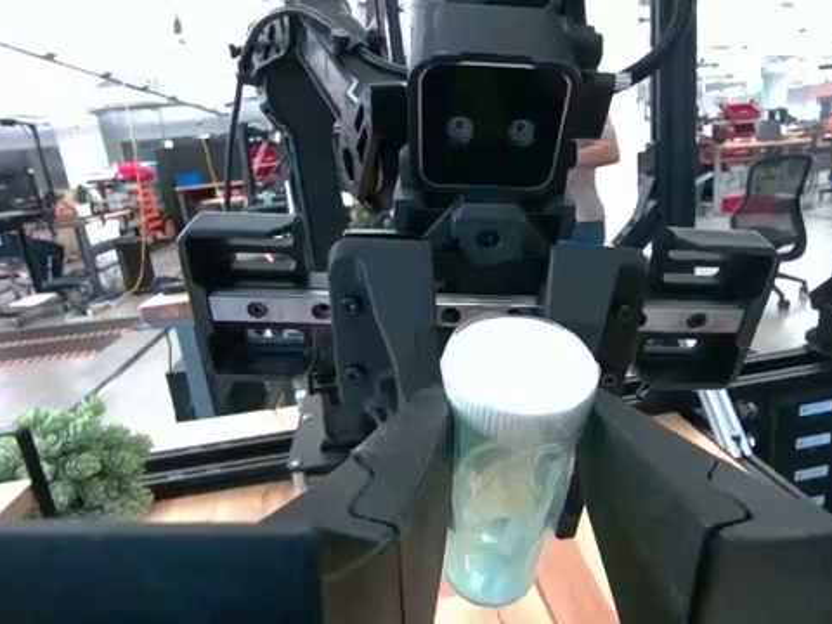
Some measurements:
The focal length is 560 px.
**If the end effector travels 20 inches straight along where it's pointed, does it stop short of the spiky green plant at pixel (94, 453)?**
No.

**Does the end effector need a leftward or rightward shift to align with the spiky green plant at pixel (94, 453)?**
Left.

**What's the left-right, up-down, front-back correction to get the jaws on the pale blue-green medicine bottle, in inches?**
Left: 0.1 inches, up: 0.5 inches and back: 0.3 inches.

**For alignment with the spiky green plant at pixel (94, 453), how much vertical motion in the tool frame does the gripper need, in inches?**
Down: 7.4 inches.

